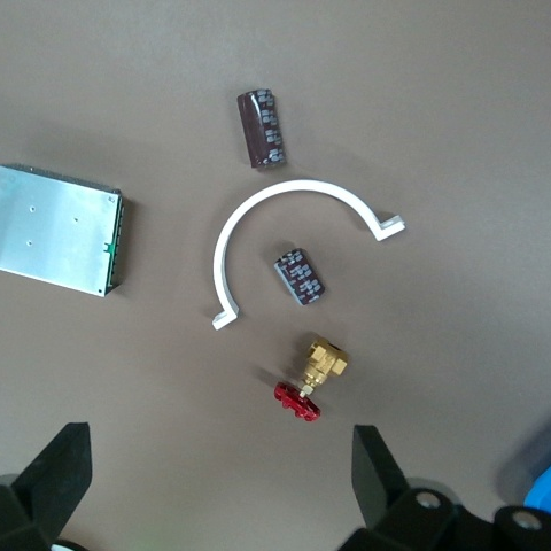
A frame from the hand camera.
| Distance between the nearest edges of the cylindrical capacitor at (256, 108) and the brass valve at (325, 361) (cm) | 17.1 |
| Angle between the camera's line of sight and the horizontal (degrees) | 74 |
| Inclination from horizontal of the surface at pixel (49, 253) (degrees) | 1 |
